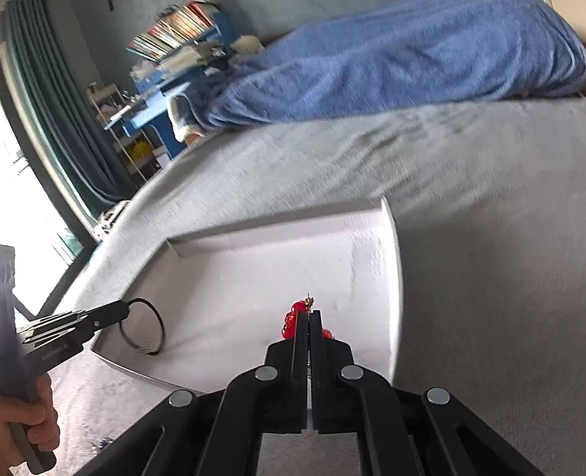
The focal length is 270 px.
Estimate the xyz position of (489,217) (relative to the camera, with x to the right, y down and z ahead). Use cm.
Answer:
(19.2, -2.3, 21.6)

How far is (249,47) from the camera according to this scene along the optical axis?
122.2cm

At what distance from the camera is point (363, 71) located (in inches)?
24.30

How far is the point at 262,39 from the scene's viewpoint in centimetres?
127.5

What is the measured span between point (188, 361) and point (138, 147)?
7.093 ft

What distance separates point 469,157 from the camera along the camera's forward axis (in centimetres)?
30.6

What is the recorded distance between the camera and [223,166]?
622 mm

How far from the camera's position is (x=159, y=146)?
190.8 centimetres

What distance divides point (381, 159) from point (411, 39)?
0.537 meters

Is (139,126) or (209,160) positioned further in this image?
(139,126)

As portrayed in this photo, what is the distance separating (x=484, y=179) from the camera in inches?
10.30

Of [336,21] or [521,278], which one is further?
[336,21]

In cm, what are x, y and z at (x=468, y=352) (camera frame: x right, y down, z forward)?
(11.2, 7.2, 13.7)

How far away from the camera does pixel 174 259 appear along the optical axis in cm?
35.4

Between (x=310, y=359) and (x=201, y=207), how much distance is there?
43.4 cm

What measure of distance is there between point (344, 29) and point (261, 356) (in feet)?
3.260

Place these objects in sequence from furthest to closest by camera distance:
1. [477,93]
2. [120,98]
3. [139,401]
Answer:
[120,98] > [477,93] > [139,401]

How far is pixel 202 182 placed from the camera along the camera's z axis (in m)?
0.589

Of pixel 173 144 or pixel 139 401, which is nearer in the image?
pixel 139 401

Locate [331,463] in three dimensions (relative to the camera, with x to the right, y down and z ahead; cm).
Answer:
(2.1, 13.0, 11.6)

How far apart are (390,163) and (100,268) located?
1.833 ft

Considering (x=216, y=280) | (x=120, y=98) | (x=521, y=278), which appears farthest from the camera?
(x=120, y=98)
